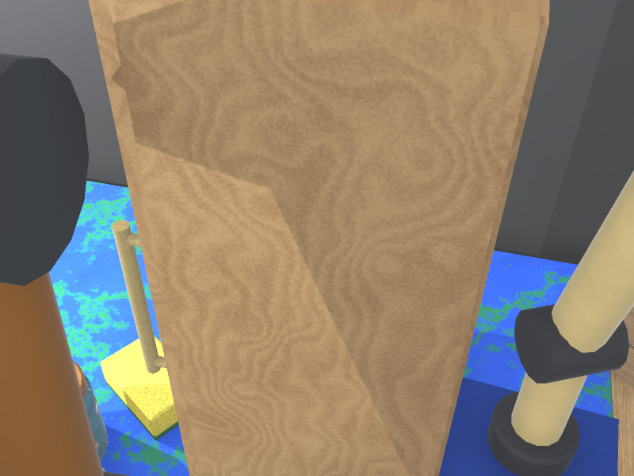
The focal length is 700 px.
### Calculate the distance from point <127, 371> to point <162, 176>. In centimetres, please. No need to be exact. Write numbers in words.
forty-one centimetres

### Could you estimate how much farther point <491, 278> is from the camera than point <138, 362> (centimetres)? No need to be exact. Write numbers in words.
fifteen centimetres

### Tell me how far into the scene point <425, 99> sits, measured from the camera. In centimetres, please. No need to be exact. Write numbers in words.
twenty-nine centimetres

### I need to know if point <217, 88> is closer than 23 centimetres to the camera.
no

### Check: point <108, 306> nearer than 40 centimetres to camera?
no

### Judging from the image, how far is point <217, 88> from point <491, 278> (centimetres)? No need to be exact. Write numbers in words.
sixty-two centimetres

### Is point <127, 371> more remote from the camera than point <162, 176>?
yes

